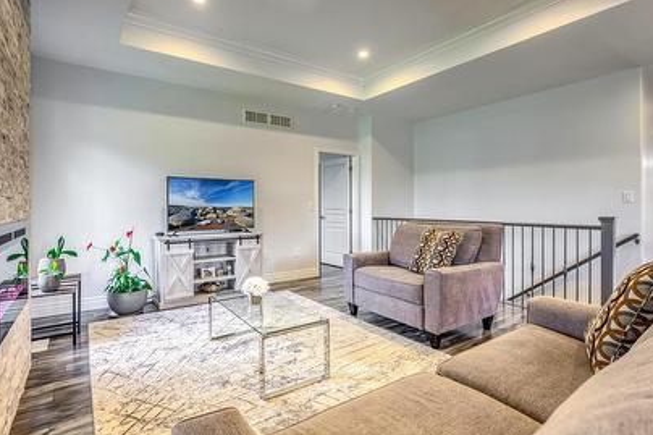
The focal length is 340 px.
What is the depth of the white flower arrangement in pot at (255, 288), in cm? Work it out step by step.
Edge pixels: (255, 276), (255, 305)
Physical span ≈ 21.6 cm
Span in pixels = 305 − 276 = 29 px
Depth = focal length × physical span / span in pixels = 340 × 21.6 / 29 = 253.2 cm
